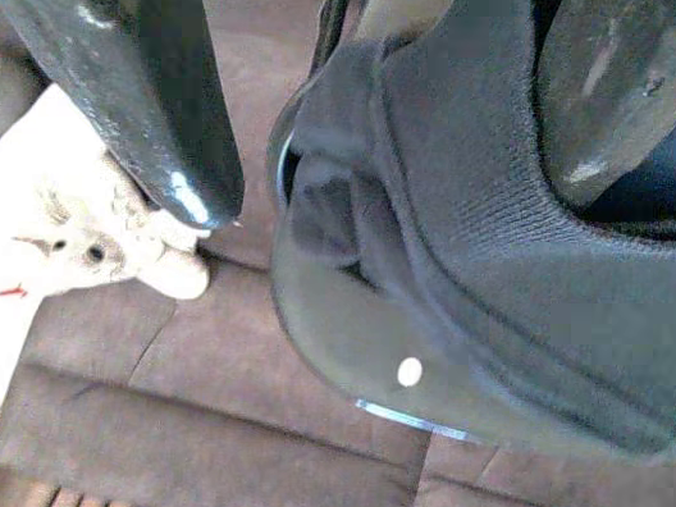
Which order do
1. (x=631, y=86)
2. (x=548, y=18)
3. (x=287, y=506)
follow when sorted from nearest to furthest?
1. (x=631, y=86)
2. (x=548, y=18)
3. (x=287, y=506)

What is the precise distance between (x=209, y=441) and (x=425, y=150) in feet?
2.516

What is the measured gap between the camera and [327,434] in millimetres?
776

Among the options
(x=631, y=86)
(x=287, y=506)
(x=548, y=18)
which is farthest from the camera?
(x=287, y=506)

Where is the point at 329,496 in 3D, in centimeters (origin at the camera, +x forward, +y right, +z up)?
(76.9, -1.2, -35.4)

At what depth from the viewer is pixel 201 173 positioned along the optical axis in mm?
83

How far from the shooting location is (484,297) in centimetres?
12.3

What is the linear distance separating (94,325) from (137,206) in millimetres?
333

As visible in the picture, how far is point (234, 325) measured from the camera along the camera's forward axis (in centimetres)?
79.0

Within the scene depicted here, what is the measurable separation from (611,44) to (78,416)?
0.869m

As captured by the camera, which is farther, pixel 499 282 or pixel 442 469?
pixel 442 469

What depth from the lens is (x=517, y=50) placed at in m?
0.081

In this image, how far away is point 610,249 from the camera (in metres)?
0.092

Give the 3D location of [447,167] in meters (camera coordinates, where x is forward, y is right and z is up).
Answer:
(0.108, 0.023, 0.018)

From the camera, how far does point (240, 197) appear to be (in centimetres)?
10.2

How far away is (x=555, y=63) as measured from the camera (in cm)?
7.6

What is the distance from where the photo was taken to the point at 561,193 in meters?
0.084

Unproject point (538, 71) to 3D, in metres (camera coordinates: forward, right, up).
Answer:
(0.081, 0.032, 0.030)

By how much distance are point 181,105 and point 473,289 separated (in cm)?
8.0

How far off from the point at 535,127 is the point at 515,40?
0.015m

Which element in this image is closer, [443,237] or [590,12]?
[590,12]

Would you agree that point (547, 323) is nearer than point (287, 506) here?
Yes

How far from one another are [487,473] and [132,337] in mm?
566
